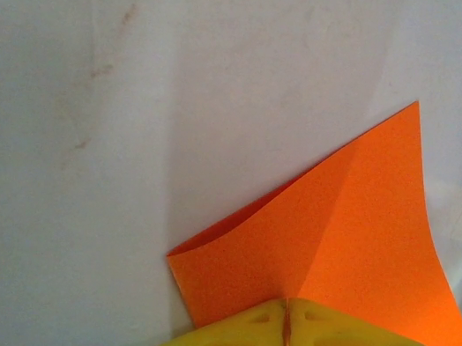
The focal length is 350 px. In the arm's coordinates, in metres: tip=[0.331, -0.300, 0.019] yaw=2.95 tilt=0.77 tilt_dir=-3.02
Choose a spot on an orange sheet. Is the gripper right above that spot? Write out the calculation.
Orange sheet: at (339, 238)
Spot straight below the gripper: (280, 312)
Offset right in the picture ~ 0.023 m
Offset up in the picture ~ 0.017 m
Picture right, in the arm's axes = (cos(yaw), sin(yaw)) = (cos(2.95), sin(2.95)) = (-0.982, 0.190)
Picture up, in the arm's axes = (-sin(yaw), cos(yaw)) = (-0.190, -0.982)
Move = offset right * picture right + offset up * picture up = 0.023 * (-0.982, 0.190) + 0.017 * (-0.190, -0.982) = (-0.026, -0.012) m
Target = tip + move = (0.331, -0.300) + (-0.026, -0.012) = (0.305, -0.312) m
Length of the move = sqrt((-0.026)**2 + (-0.012)**2) = 0.029 m
Lined up (within 0.02 m)? 0.029 >= 0.02, so no
